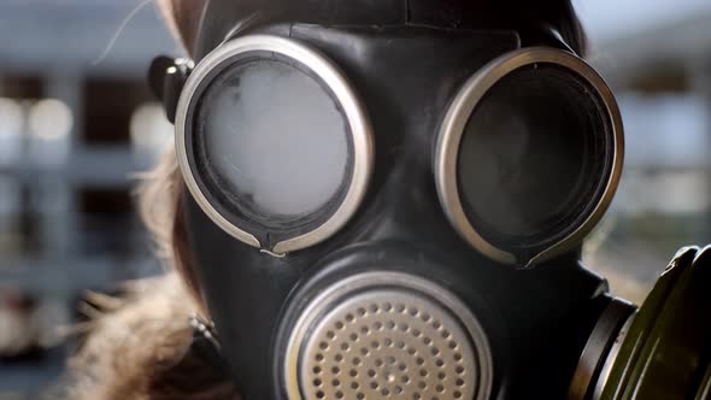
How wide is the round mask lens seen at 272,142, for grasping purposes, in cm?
It's about 6.7 centimeters across.

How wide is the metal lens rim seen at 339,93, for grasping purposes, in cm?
It's about 6.6 centimeters across.

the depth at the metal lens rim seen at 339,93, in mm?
Maybe 404 millimeters.

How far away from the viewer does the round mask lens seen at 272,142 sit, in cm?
That's 41.7 centimeters.

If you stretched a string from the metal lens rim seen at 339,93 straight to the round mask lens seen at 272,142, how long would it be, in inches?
About 1.1 inches apart.

